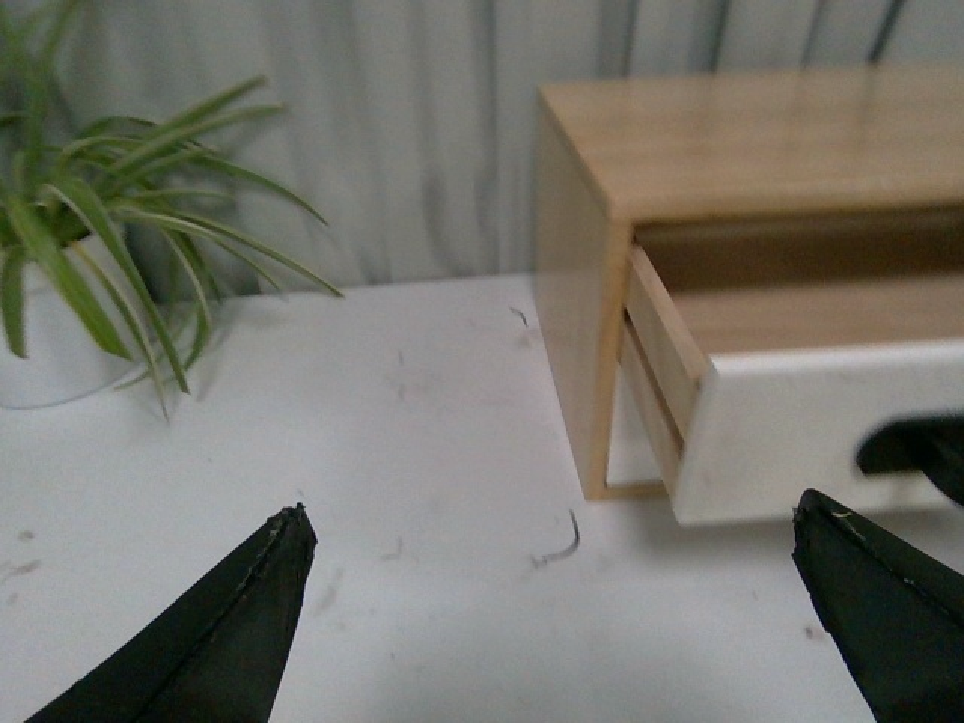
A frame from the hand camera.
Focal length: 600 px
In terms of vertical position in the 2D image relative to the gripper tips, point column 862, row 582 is further down.
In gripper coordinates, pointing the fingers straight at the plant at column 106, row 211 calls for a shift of 27.4cm to the left and 4.4cm down.
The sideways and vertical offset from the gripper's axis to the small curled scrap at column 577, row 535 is 5.1cm to the right and 20.6cm down.
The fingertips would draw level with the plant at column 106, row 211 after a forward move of 34.5cm.
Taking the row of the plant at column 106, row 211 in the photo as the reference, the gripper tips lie below it.
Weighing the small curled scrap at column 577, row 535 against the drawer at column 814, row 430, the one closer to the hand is the drawer.
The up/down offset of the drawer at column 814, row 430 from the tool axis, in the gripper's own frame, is 5.4cm down.
